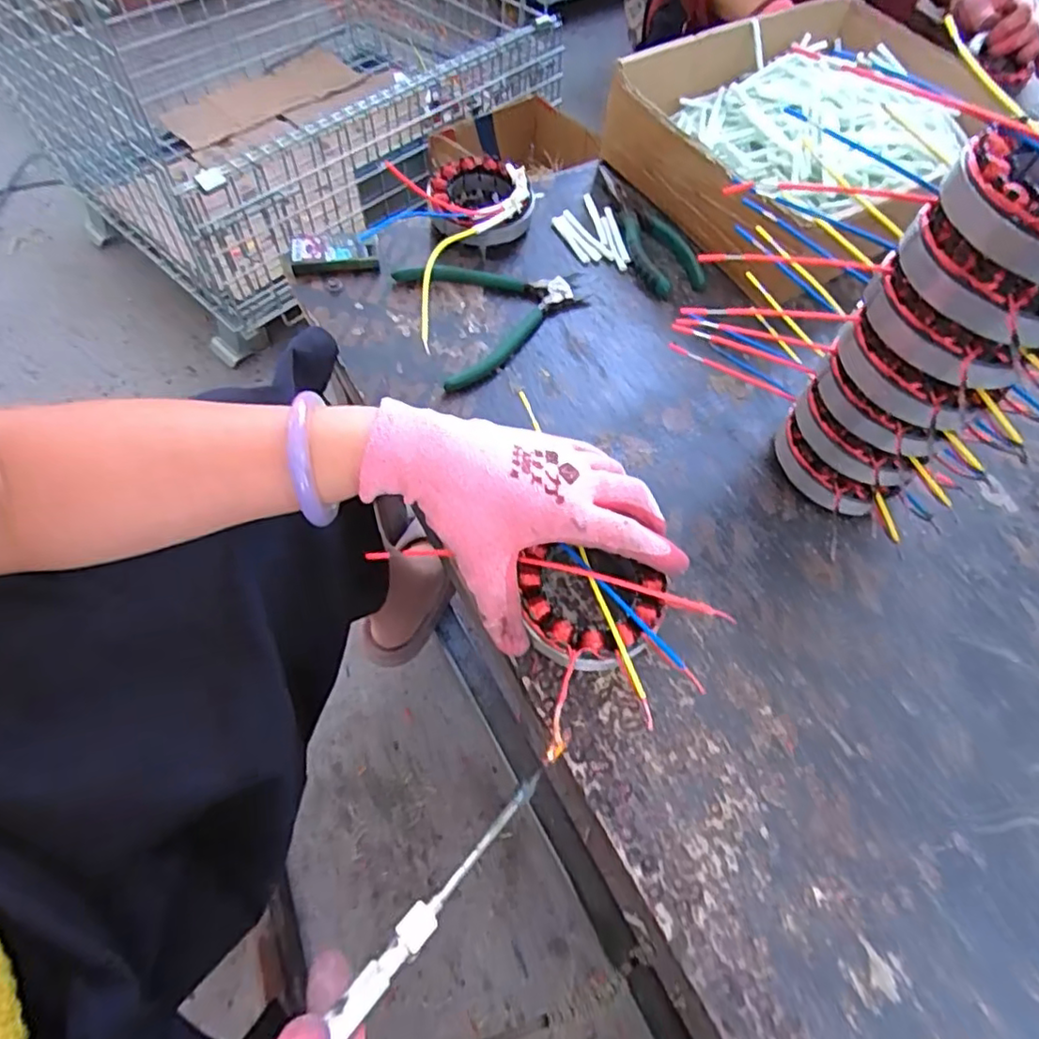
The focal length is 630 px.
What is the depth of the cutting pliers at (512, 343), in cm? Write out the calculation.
Edges: (395, 281), (568, 283)
True size parallel to the image plane ≈ 13.5 cm
Apparent size = √((568 - 395)² + (283 - 281)²) = 173 px
Depth = focal length × true size / apparent size = 630 × 13.5 / 173 = 49.2 cm
